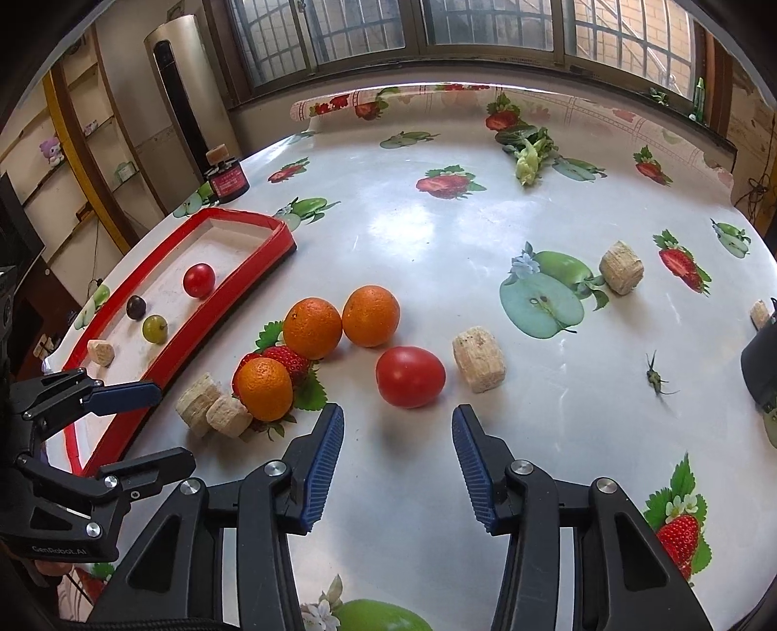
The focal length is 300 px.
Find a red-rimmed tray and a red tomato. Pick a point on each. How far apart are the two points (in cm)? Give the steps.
Red-rimmed tray: pixel (206, 323), depth ≈ 19.2 cm
Red tomato: pixel (408, 375), depth ≈ 13.7 cm
Difference in the image plane ≈ 15.1 cm
Depth difference = 19.2 - 13.7 = 5.5 cm
Straight-line distance = √(difference in the image plane² + depth difference²) = √(15.1² + 5.5²) = 16.1 cm
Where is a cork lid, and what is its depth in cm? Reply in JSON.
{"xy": [219, 154], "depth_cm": 32.2}
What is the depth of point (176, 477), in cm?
10.6
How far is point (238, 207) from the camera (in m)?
0.357
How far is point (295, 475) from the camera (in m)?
0.076
